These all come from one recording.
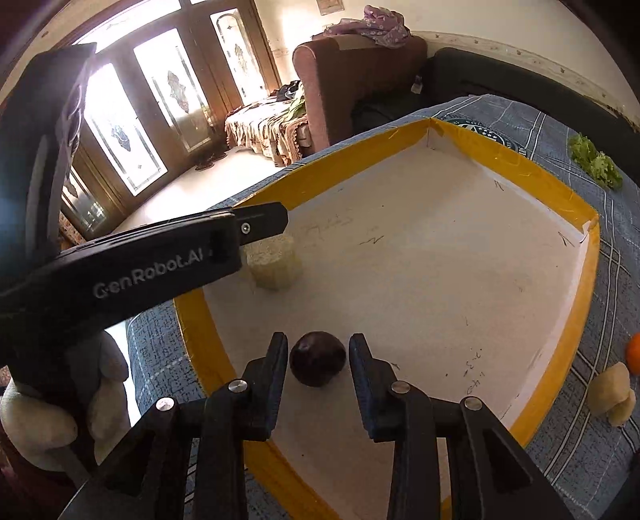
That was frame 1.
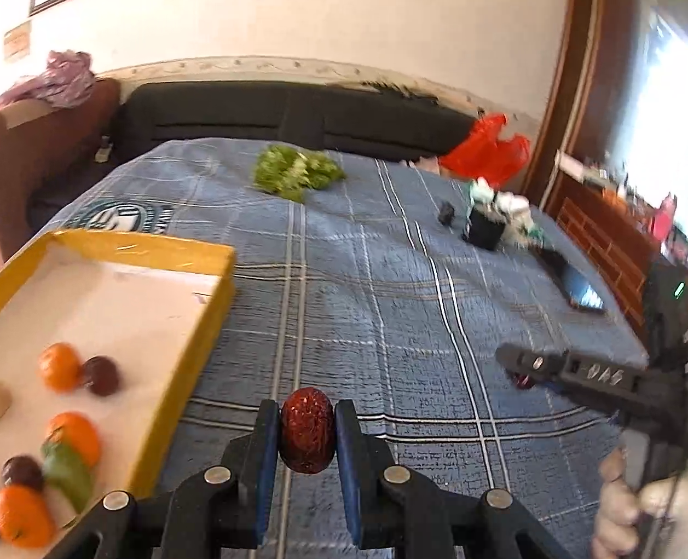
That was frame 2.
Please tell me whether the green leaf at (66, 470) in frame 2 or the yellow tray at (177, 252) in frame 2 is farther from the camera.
It would be the yellow tray.
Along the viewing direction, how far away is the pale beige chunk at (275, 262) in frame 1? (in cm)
It's about 15.0 centimeters away.
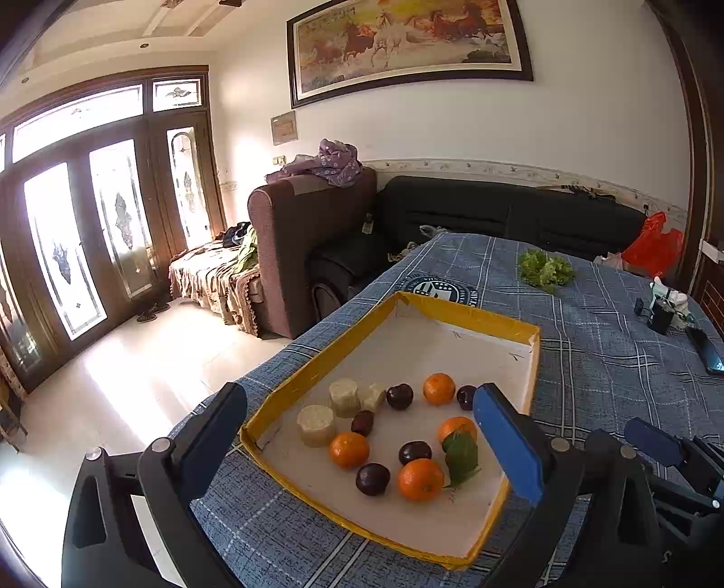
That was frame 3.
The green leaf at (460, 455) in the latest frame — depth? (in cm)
It's 20.0 centimeters away.
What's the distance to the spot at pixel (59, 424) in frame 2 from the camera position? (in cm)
That's 12.3 centimeters.
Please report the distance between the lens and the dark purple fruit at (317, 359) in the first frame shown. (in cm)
It's 11.4 centimeters away.
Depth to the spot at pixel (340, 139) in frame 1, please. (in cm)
About 123.6 centimeters.
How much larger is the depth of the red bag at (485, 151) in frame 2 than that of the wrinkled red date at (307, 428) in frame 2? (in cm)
Depth difference is 100.1 centimeters.
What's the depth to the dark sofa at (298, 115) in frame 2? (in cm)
135.7 centimeters from the camera.
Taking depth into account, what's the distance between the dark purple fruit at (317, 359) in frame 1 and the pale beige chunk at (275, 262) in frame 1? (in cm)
approx 6.6 centimeters
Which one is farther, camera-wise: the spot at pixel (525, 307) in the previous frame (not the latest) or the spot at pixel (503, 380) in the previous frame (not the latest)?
The spot at pixel (525, 307) in the previous frame (not the latest) lies farther out.
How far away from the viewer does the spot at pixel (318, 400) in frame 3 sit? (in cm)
Roughly 29.8 centimeters.
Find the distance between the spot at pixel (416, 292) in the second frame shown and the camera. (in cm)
Depth: 34.1 centimeters.
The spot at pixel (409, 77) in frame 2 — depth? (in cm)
Somewhere near 147.4 centimeters.
